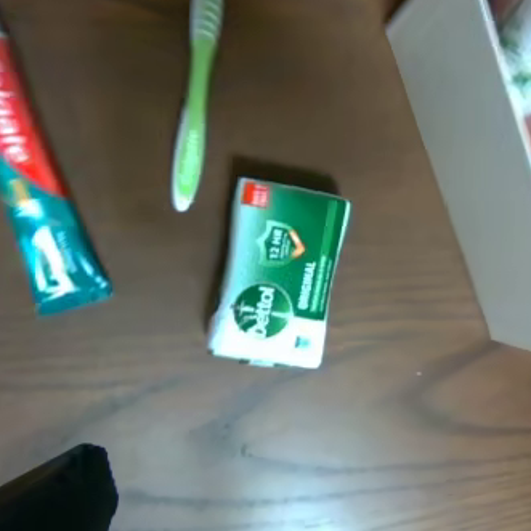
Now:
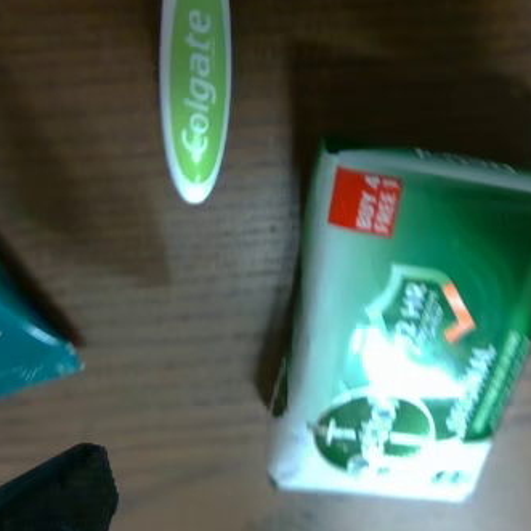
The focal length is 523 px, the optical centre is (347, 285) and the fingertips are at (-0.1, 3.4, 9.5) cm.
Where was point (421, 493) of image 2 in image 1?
[291, 357]
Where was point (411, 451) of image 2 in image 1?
[282, 322]
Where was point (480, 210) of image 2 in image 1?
[302, 199]
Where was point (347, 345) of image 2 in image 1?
[248, 259]
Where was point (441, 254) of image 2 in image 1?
[288, 216]
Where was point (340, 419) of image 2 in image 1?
[246, 300]
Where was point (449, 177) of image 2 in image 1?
[289, 187]
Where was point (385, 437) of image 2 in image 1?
[269, 311]
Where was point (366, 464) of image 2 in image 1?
[260, 331]
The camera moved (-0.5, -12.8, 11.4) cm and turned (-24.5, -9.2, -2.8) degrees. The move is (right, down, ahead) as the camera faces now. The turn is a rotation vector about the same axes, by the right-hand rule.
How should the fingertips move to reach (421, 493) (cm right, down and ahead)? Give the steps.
In image 1: (291, 357)
Lens distortion: small
With the camera's turn undone = (291, 357) rotated by (24.5, 9.2, 2.8) degrees = (378, 127)
Shift in y = 127 - 493 = -366 px
Pixels from centre = 127 - 285 = -158 px
Depth = (focal length * move down - pixels from centre * move ahead) / shift = (523 * (-12.8) - (-158) * 11.4) / (-366) = (-6694.4 - (-1801.2)) / (-366) = -4893.2 / (-366) = 13.4 cm
Right of the camera = (x - centre x) * depth / focal length = (421 - 347) * 13.4 / 523 = 1.9 cm
Down from the camera = (y - centre y) * depth / focal length = (493 - 285) * 13.4 / 523 = 5.3 cm
From the fingertips = (right, down, depth) - fingertips = (1.9, 5.3, 13.4) - (-0.1, 3.4, 9.5) = (2.0, 1.9, 3.9) cm
Would the fingertips close on that exact spot? no
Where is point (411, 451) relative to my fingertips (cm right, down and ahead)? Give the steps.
In image 1: (282, 322)
Lens distortion: small
With the camera's turn undone = (282, 322) rotated by (24.5, 9.2, 2.8) degrees = (370, 89)
Shift in y = 89 - 451 = -362 px
Pixels from centre = 89 - 285 = -196 px
Depth = (focal length * move down - pixels from centre * move ahead) / shift = (523 * (-12.8) - (-196) * 11.4) / (-362) = (-6694.4 - (-2234.4)) / (-362) = -4460 / (-362) = 12.3 cm
Right of the camera = (x - centre x) * depth / focal length = (411 - 347) * 12.3 / 523 = 1.5 cm
Down from the camera = (y - centre y) * depth / focal length = (451 - 285) * 12.3 / 523 = 3.9 cm
From the fingertips = (right, down, depth) - fingertips = (1.5, 3.9, 12.3) - (-0.1, 3.4, 9.5) = (1.6, 0.5, 2.8) cm
Would the fingertips close on that exact spot? no
